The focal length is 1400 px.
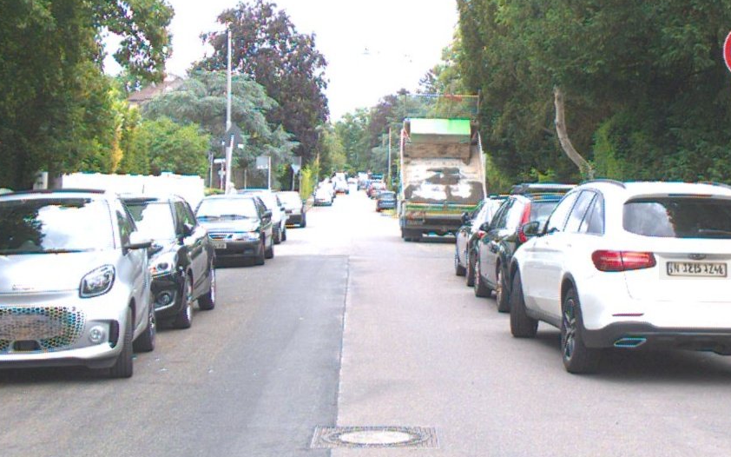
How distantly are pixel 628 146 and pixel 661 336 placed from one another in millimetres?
18569

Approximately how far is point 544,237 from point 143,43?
23.7 ft

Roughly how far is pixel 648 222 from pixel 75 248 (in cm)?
487

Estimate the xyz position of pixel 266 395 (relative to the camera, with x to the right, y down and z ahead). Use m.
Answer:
(-0.75, 1.21, 10.73)

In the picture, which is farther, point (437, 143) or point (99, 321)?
point (437, 143)

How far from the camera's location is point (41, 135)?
2537 centimetres

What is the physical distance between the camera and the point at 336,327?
15.6 meters

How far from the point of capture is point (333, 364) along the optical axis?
40.9ft

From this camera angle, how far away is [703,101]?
26471mm

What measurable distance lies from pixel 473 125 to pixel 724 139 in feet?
58.9

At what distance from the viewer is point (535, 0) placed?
3036 centimetres

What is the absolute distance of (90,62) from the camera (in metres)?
24.4

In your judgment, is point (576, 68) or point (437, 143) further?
point (437, 143)

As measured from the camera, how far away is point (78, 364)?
11.6 m

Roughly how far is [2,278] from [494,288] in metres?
10.4

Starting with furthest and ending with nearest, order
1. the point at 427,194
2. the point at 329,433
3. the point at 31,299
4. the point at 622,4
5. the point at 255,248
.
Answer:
the point at 427,194, the point at 255,248, the point at 622,4, the point at 31,299, the point at 329,433

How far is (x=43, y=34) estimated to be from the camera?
70.8 ft

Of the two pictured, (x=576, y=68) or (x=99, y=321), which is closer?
(x=99, y=321)

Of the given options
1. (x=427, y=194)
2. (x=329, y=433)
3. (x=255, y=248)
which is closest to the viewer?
(x=329, y=433)

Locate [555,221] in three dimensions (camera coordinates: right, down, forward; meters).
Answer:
(1.93, -0.06, 14.28)

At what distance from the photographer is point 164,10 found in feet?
62.3

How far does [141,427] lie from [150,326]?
4.10 metres

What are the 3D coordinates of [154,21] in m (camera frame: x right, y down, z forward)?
(-2.88, -2.69, 19.06)
